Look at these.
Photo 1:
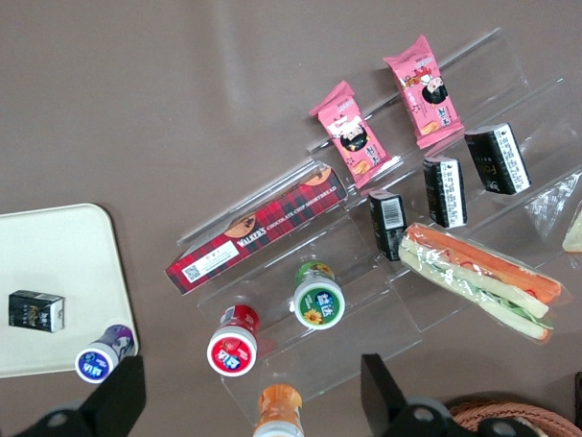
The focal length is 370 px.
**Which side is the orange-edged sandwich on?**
Right.

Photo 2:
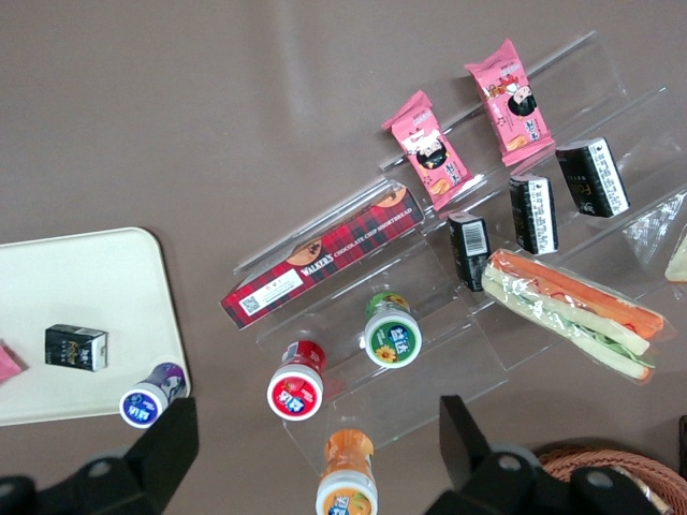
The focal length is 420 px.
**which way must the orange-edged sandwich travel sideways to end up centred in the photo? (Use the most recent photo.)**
Left.

